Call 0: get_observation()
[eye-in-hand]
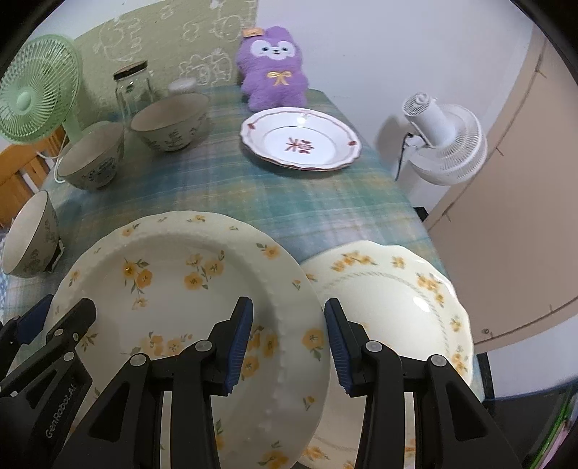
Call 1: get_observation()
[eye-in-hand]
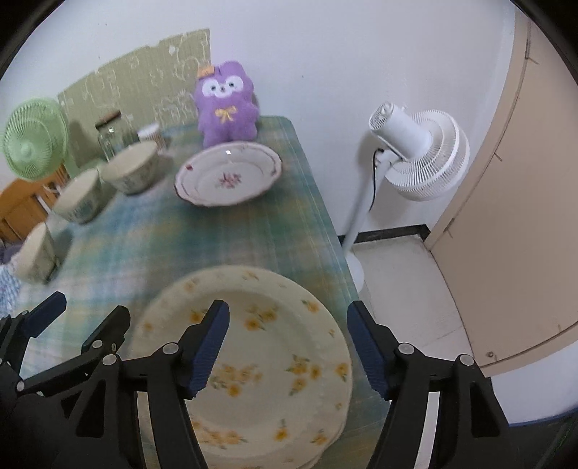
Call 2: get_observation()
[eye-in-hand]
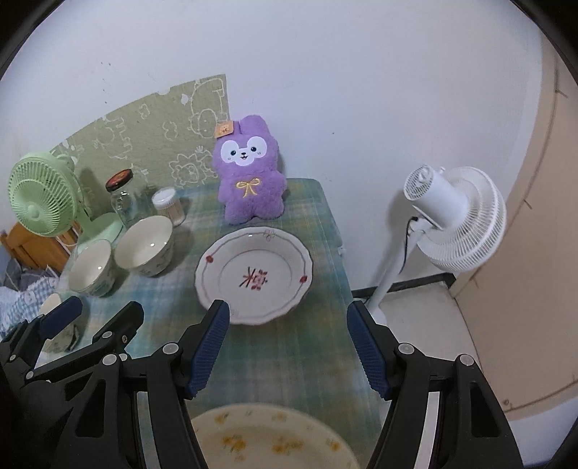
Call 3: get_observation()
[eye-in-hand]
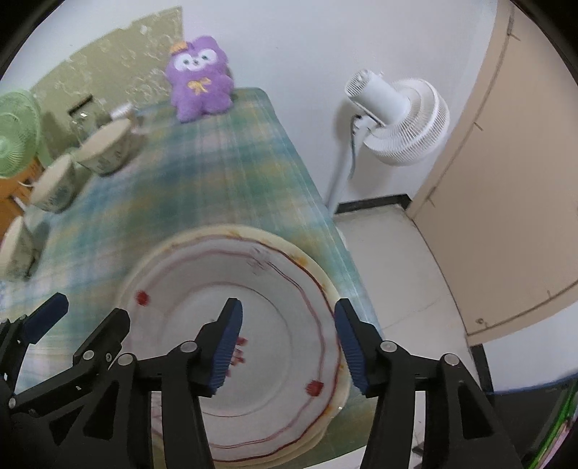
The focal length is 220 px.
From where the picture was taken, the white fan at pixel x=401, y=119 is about 44 centimeters away.
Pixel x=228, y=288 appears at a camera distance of 18 centimeters.
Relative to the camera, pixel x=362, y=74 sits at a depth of 40 centimeters.
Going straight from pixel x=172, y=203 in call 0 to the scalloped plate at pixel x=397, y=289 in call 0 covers 27 centimeters.
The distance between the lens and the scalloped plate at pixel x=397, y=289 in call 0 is 19 centimeters.
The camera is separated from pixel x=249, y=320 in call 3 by 17 centimeters.
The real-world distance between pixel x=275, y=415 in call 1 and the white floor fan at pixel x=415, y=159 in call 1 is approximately 60 centimeters.
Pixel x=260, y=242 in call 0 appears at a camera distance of 15 centimeters.
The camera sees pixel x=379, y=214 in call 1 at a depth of 101 centimeters.
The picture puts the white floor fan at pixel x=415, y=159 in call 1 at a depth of 47 centimeters.
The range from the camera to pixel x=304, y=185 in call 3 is 29 centimeters.
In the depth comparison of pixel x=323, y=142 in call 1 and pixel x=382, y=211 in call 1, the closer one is pixel x=323, y=142 in call 1.
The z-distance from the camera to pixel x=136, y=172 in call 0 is 27 centimeters.
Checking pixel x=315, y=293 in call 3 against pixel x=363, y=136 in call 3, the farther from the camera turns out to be pixel x=363, y=136 in call 3.
